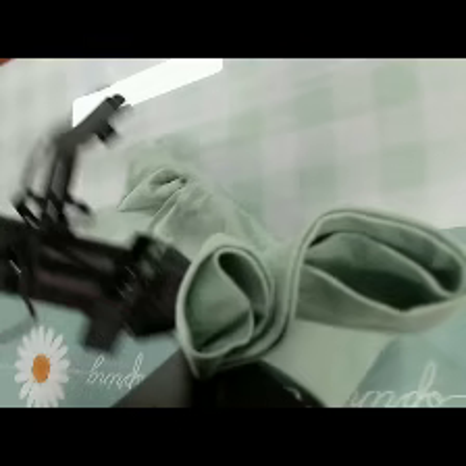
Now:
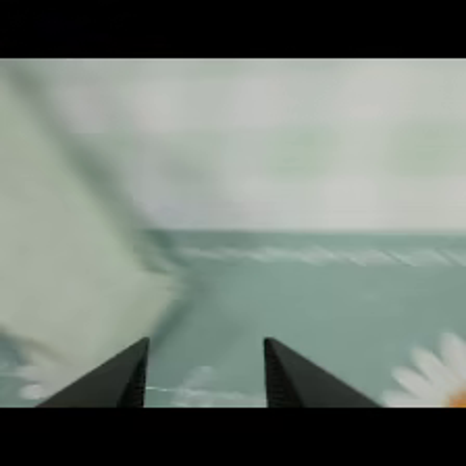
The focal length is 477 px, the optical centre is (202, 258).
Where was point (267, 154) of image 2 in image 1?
[379, 169]
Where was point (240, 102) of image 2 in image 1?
[354, 133]
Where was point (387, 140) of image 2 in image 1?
out of view
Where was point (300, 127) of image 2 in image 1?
[407, 143]
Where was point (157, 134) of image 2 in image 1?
[286, 167]
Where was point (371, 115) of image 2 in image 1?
out of view
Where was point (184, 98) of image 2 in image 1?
[308, 137]
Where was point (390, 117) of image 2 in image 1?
out of view
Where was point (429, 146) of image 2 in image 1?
out of view
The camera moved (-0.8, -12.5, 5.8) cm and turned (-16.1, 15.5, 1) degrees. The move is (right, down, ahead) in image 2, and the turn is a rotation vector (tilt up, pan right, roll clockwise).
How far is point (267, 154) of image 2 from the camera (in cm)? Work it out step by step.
In image 1: (379, 169)
Lens distortion: small
With the camera's turn undone = (379, 169) rotated by (16.1, -15.5, -1) degrees = (249, 26)
Disparity in y = 26 − 154 = -128 px
Pixels from centre = 26 − 258 = -232 px
Depth = (focal length × move down − pixels from centre × move ahead) / disparity = (477 × (-12.5) − (-232) × 5.8) / (-128) = (-5962.5 − (-1345.6)) / (-128) = -4616.9 / (-128) = 36.1 cm
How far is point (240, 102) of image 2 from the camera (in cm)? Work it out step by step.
In image 1: (354, 133)
Lens distortion: small
With the camera's turn undone = (354, 133) rotated by (16.1, -15.5, -1) degrees = (226, -18)
Disparity in y = -18 − 102 = -120 px
Pixels from centre = -18 − 258 = -276 px
Depth = (focal length × move down − pixels from centre × move ahead) / disparity = (477 × (-12.5) − (-276) × 5.8) / (-120) = (-5962.5 − (-1600.8)) / (-120) = -4361.7 / (-120) = 36.3 cm
